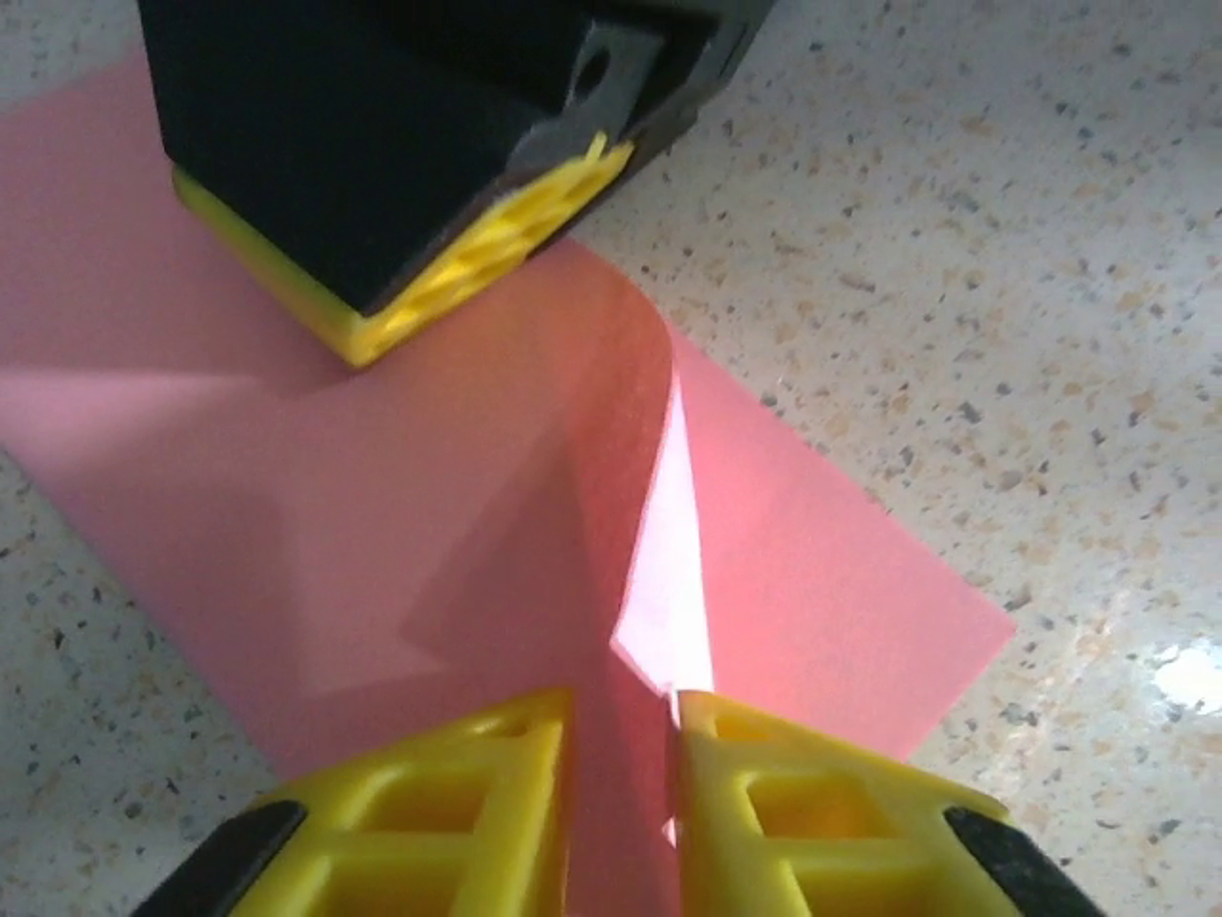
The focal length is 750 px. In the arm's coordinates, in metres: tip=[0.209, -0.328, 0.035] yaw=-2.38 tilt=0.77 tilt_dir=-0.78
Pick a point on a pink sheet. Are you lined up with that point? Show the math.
Pink sheet: pixel (545, 497)
Going straight down, the gripper lands at: (626, 721)
Gap right in the image ≈ -0.013 m
Gap up in the image ≈ 0.036 m
Image right, in the arm's axes = (cos(yaw), sin(yaw)) = (cos(-2.38), sin(-2.38)) = (-0.724, -0.690)
Image up, in the arm's axes = (-sin(yaw), cos(yaw)) = (0.690, -0.724)
Move = gap right × image right + gap up × image up = -0.013 × (-0.724, -0.690) + 0.036 × (0.690, -0.724) = (0.034, -0.017) m
New position = tip + move = (0.209, -0.328) + (0.034, -0.017) = (0.243, -0.345) m
Distance to move = √(0.034² + (-0.017)²) = 0.038 m
Lined up (within 0.02 m)? 0.038 ≥ 0.02, so no
